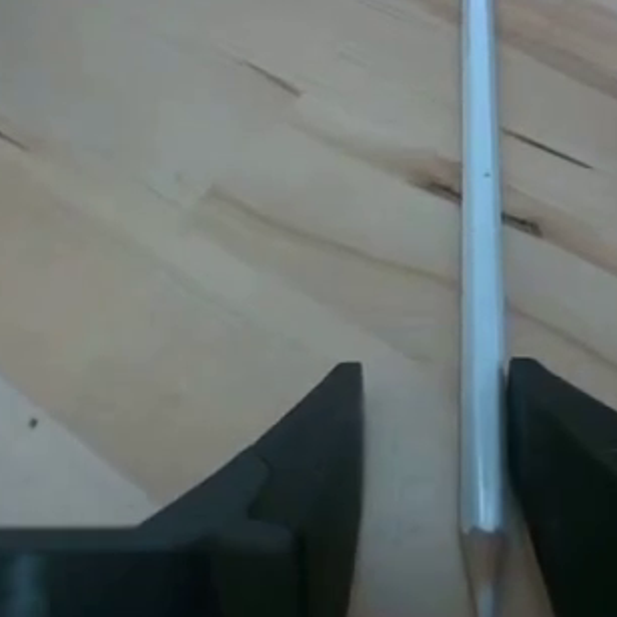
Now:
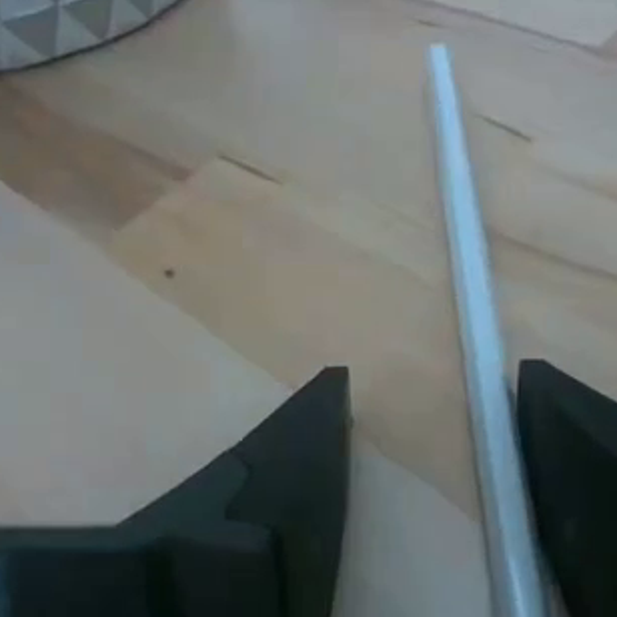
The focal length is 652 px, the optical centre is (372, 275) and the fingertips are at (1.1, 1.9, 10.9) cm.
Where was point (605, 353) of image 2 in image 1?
[326, 337]
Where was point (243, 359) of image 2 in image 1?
out of view
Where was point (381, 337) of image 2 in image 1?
[117, 330]
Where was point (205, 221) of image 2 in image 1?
out of view
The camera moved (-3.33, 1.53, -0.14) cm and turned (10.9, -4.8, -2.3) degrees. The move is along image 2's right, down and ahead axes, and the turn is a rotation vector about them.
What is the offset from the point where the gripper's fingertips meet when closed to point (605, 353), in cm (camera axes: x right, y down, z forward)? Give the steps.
Same point in image 1: (326, 337)
Lens distortion: small
With the camera's turn undone = (326, 337) rotated by (-10.9, 4.8, 2.3) degrees = (375, 465)
Shift in x = 375 - 605 = -230 px
Pixels from centre = 375 - 372 = 3 px
Depth = (focal length · move right - pixels from centre · move ahead) / shift = (652 · (-3.33) - 3 · (-0.14)) / (-230) = (-2171.16 - (-0.42)) / (-230) = -2170.74 / (-230) = 9.4 cm
Right of the camera = (x - centre x) · depth / focal length = (605 - 372) · 9.4 / 652 = 3.4 cm
Down from the camera = (y - centre y) · depth / focal length = (353 - 275) · 9.4 / 652 = 1.1 cm
Offset = (right, down, depth) - fingertips = (3.4, 1.1, 9.4) - (1.1, 1.9, 10.9) = (2.3, -0.8, -1.5) cm
Between the fingers? maybe
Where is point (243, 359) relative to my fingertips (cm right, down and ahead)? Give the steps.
Same point in image 1: out of view, so can't triangulate
Depth ≈ 9.6 cm
Right of the camera = (x - centre x) · depth / focal length = (243 - 372) · 9.6 / 652 = -1.9 cm
Down from the camera = (y - centre y) · depth / focal length = (359 - 275) · 9.6 / 652 = 1.2 cm
Offset = (right, down, depth) - fingertips = (-1.9, 1.2, 9.6) - (1.1, 1.9, 10.9) = (-3.0, -0.7, -1.3) cm
Between the fingers? maybe
